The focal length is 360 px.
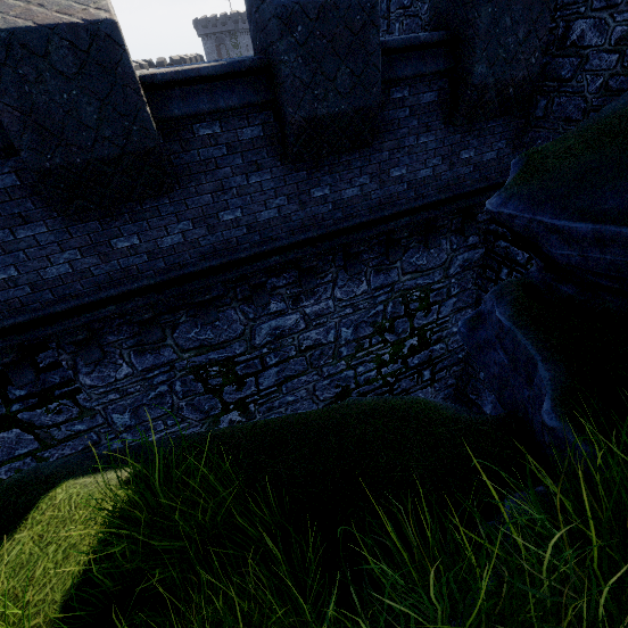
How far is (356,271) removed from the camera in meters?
7.45

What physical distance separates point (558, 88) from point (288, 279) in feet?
19.0

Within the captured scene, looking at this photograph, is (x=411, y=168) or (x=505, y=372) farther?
(x=411, y=168)

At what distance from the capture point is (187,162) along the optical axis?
4925 millimetres

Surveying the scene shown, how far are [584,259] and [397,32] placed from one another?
8.68 metres

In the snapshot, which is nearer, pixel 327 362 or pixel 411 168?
pixel 411 168

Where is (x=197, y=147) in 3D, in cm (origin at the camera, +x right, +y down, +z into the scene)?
(-156, -225, 488)

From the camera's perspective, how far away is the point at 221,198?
5.35 meters

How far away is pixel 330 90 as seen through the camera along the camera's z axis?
15.3 feet

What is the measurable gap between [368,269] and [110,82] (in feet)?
17.7

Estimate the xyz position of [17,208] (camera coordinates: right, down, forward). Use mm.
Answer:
(-3597, -1288, 4484)

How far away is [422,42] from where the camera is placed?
530 centimetres

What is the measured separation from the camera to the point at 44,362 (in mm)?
6133

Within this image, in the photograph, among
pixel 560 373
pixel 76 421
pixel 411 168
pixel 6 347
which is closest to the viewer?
pixel 560 373

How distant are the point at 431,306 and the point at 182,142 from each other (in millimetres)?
6875

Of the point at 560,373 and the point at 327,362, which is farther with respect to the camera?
the point at 327,362

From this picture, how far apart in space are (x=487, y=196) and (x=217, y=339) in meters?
6.29

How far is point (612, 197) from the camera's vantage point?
3096 mm

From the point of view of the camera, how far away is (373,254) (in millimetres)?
7659

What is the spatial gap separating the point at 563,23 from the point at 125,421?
1051 centimetres

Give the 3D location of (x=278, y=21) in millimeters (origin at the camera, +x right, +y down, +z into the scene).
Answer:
(-402, -3330, 4072)

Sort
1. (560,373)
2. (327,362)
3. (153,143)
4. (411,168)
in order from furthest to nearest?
(327,362) > (411,168) > (153,143) > (560,373)

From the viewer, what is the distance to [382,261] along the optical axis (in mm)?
7855
